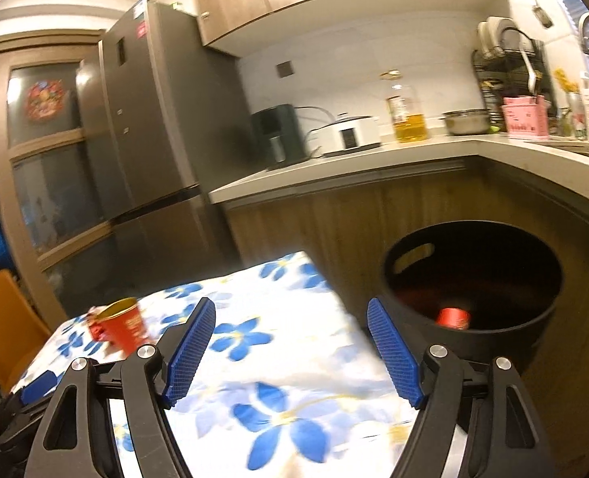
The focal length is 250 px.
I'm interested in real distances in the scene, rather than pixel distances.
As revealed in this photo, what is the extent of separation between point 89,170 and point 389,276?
157.9 cm

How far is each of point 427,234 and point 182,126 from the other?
2.948ft

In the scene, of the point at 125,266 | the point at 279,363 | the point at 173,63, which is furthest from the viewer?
the point at 125,266

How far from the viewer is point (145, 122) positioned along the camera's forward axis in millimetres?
768

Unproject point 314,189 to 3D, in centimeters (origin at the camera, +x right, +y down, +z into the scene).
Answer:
(6.7, -16.7, 83.4)

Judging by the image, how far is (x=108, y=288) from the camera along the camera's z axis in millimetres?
1122

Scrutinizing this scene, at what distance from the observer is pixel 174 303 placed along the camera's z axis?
0.457 m

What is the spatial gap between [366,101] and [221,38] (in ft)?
2.611

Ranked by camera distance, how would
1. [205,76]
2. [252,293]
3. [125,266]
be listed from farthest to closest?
[125,266]
[205,76]
[252,293]

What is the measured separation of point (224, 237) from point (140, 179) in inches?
17.56

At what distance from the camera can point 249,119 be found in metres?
1.300

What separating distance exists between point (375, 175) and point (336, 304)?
53.4 centimetres

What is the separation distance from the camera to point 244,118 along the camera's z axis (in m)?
1.254

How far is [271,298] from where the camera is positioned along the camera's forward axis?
1.388ft

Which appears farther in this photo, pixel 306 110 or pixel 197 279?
pixel 306 110

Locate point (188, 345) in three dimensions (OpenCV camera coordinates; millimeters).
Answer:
(-39, 40, 81)

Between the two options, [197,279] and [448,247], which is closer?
[448,247]

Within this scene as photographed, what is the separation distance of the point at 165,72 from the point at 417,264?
1.030 meters

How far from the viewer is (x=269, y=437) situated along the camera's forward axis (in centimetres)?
17.3

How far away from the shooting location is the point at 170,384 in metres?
0.061

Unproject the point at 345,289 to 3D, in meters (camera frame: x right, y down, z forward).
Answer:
(0.200, 0.197, 0.954)

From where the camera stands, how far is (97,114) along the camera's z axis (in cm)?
83.2

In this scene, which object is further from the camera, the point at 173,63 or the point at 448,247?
the point at 173,63
